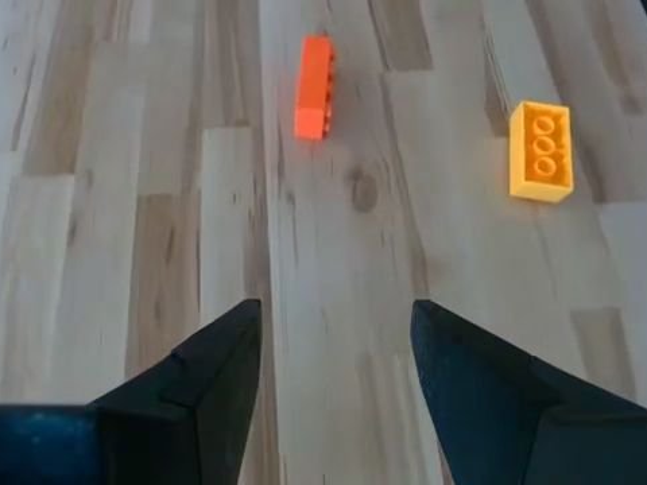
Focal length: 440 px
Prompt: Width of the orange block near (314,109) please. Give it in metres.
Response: around 0.022 metres

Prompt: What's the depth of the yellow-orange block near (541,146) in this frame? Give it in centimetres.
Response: around 28.9 centimetres

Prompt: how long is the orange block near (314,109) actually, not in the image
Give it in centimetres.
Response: around 7.1 centimetres

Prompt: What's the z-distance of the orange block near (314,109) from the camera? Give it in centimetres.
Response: around 28.5 centimetres

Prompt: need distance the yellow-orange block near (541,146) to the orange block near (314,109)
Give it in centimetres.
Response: around 15.3 centimetres

